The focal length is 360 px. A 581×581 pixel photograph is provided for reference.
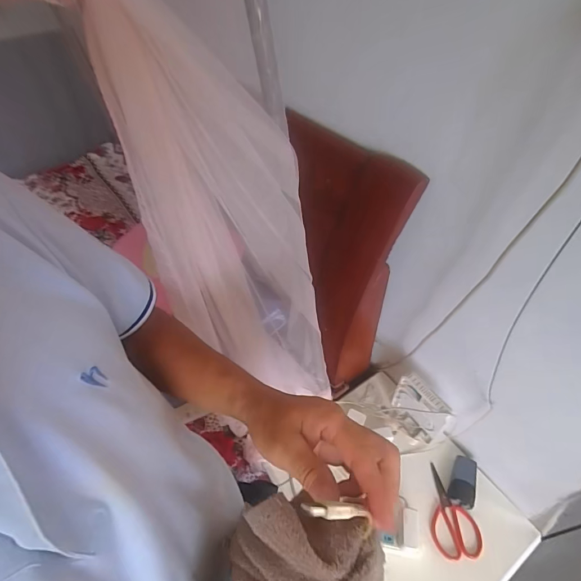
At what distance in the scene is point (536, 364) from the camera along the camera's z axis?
58.4 cm

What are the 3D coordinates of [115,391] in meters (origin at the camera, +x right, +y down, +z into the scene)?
(-0.126, 0.072, 0.258)

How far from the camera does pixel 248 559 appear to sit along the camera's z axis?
0.899ft

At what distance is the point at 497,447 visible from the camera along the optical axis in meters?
0.74

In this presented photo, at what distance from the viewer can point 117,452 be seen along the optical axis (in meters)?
0.24

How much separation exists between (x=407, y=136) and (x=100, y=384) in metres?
0.65

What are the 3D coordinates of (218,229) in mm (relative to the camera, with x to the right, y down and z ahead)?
(-97, -83, 480)

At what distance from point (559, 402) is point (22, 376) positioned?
706mm

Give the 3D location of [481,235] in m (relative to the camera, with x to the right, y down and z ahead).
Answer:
(0.340, -0.098, 0.633)

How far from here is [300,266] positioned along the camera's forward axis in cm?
57.7

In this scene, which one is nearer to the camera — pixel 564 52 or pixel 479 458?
pixel 564 52

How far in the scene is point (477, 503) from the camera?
2.575 feet

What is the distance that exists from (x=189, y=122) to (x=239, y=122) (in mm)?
55

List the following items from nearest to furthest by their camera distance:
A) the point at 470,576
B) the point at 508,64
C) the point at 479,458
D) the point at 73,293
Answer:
the point at 73,293 → the point at 508,64 → the point at 470,576 → the point at 479,458

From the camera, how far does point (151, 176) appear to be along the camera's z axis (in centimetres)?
39.4

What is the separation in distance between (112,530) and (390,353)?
827 millimetres

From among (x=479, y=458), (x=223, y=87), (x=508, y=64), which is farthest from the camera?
(x=479, y=458)

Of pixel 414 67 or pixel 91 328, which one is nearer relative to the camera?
pixel 91 328

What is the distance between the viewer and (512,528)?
0.76m

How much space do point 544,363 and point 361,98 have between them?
52.0cm

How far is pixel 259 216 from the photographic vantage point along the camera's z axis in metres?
0.49

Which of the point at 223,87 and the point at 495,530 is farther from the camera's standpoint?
the point at 495,530

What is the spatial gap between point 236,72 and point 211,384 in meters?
0.31
